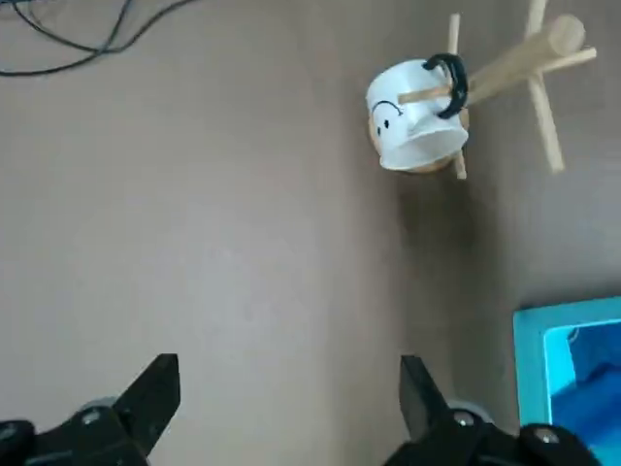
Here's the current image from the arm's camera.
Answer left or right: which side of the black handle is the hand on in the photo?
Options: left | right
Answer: left
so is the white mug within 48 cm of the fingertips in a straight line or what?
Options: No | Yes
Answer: Yes
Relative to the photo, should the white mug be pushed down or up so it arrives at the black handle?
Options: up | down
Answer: up
